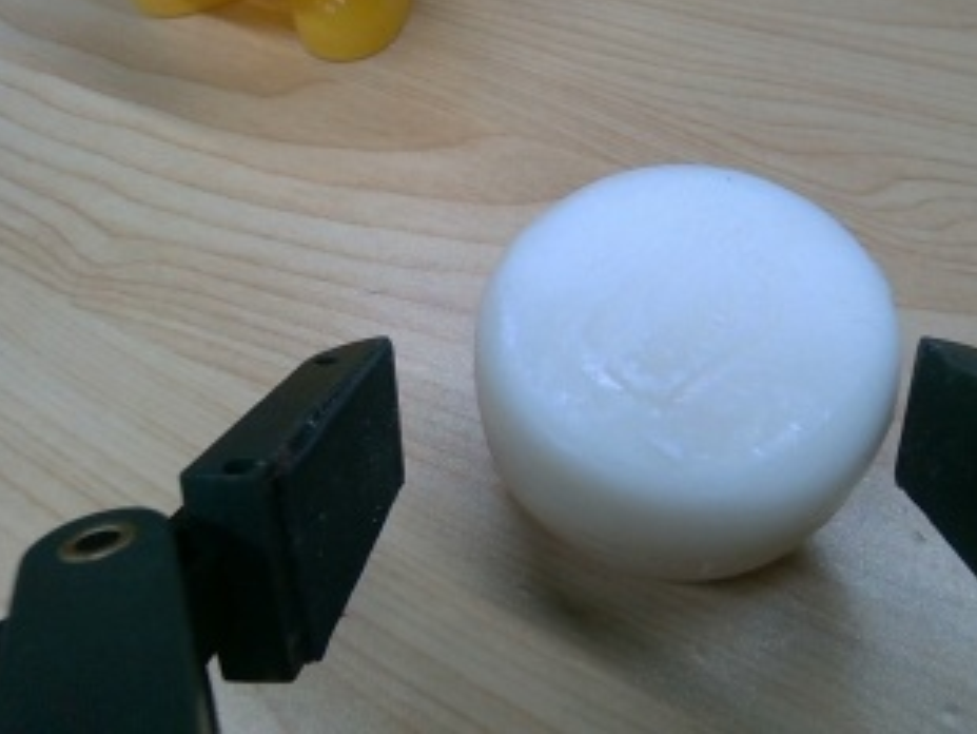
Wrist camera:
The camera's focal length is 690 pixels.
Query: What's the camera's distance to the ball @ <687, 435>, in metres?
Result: Roughly 0.090 m
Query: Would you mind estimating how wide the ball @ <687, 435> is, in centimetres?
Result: Roughly 6.0 cm
